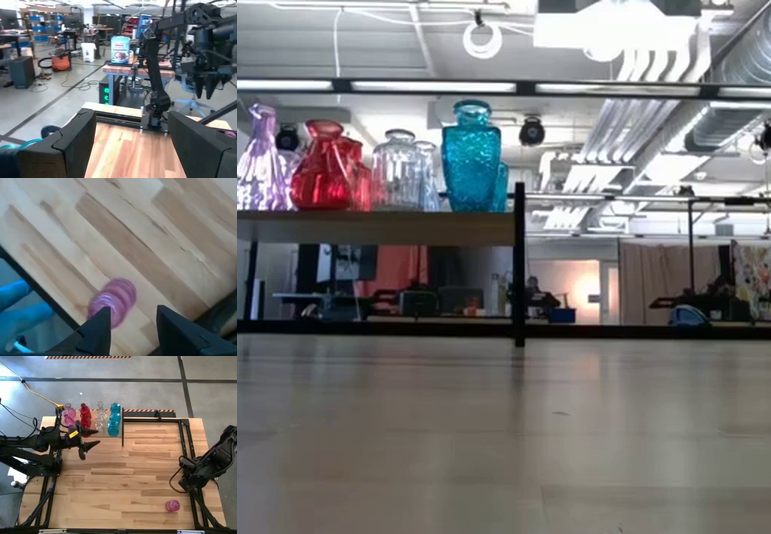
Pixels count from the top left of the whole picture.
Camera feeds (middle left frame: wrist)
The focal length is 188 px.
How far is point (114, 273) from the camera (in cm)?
36.3
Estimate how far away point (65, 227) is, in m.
0.367
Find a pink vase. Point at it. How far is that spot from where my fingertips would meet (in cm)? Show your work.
Where the fingertips would meet: pixel (134, 314), depth ≈ 10.9 cm
Pink vase: pixel (114, 302), depth ≈ 28.1 cm
Forward = object depth − fingertip depth = 28.1 − 10.9 = 17.2 cm
Right of the fingertips ≈ -1.4 cm
Down from the fingertips ≈ 1.2 cm
Total distance = √(forward² + right² + down²) = √(17.2² + (-1.4)² + 1.2²) = 17.3 cm
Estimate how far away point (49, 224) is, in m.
0.376
